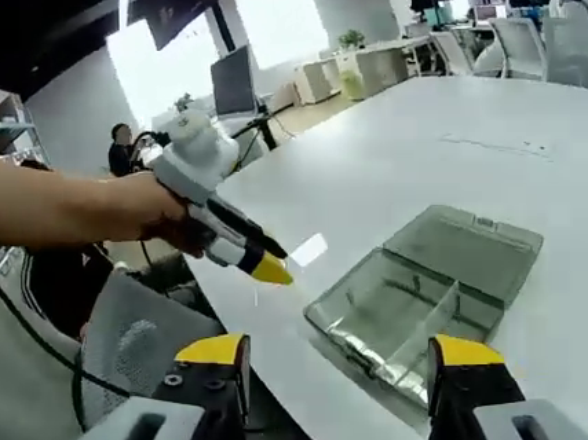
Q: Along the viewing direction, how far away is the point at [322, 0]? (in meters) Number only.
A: 4.167
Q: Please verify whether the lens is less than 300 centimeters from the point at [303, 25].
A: no
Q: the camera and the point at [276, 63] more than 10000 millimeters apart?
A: no
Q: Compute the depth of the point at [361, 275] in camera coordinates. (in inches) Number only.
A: 12.3
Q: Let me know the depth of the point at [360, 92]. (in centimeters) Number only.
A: 370.2
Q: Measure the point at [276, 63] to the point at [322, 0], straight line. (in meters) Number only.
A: 1.612
